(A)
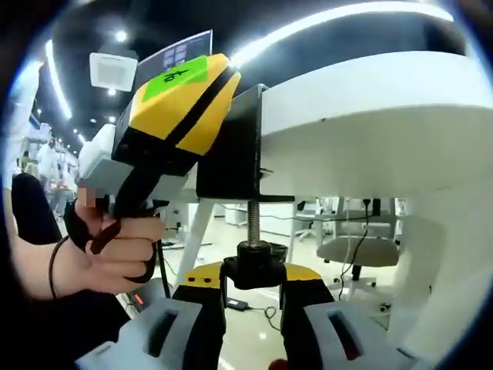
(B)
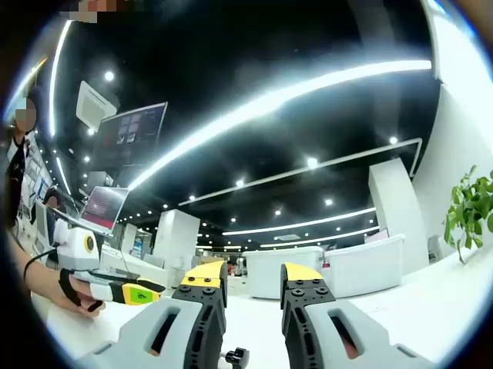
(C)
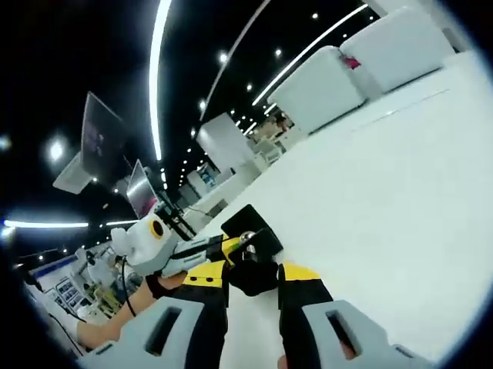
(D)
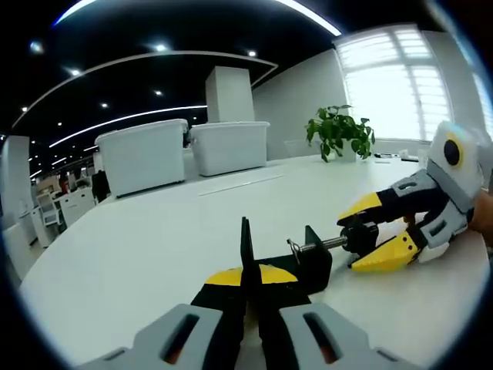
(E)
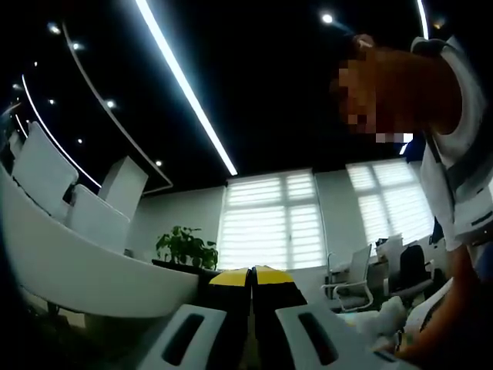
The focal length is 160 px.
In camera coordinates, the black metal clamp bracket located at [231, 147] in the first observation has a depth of 7.4cm.
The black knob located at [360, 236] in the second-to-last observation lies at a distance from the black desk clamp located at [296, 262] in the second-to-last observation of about 5.4cm.
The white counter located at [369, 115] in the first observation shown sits 3.8cm from the camera.
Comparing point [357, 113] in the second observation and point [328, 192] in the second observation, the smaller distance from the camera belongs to point [357, 113] in the second observation.
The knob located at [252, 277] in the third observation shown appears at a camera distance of 10.6cm.
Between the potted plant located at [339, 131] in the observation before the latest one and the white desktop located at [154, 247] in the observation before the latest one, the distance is 85.9cm.
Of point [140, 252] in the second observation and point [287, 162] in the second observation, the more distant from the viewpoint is point [140, 252] in the second observation.
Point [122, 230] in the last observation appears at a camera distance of 71.0cm.
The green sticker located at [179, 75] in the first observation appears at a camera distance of 5.0cm.
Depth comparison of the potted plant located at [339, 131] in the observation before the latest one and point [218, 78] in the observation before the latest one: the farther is point [218, 78] in the observation before the latest one.
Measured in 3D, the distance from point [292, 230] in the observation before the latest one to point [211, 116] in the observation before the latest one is 320.3cm.
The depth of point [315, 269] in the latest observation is 200.7cm.
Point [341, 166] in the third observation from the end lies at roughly 23.4cm from the camera.
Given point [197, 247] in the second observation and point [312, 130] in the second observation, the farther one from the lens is point [197, 247] in the second observation.
